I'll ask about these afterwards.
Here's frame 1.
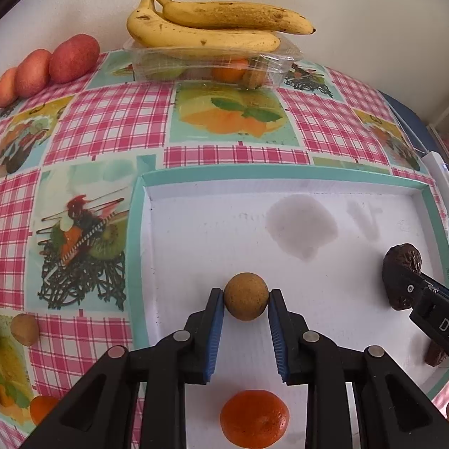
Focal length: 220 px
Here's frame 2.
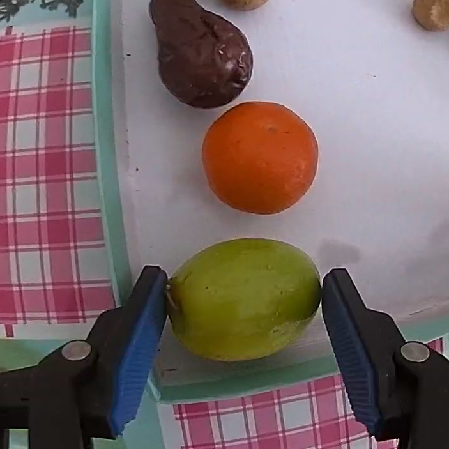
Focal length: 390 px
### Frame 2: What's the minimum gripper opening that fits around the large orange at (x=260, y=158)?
0.038 meters

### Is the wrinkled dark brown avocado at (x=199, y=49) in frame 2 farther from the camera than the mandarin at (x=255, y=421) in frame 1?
yes

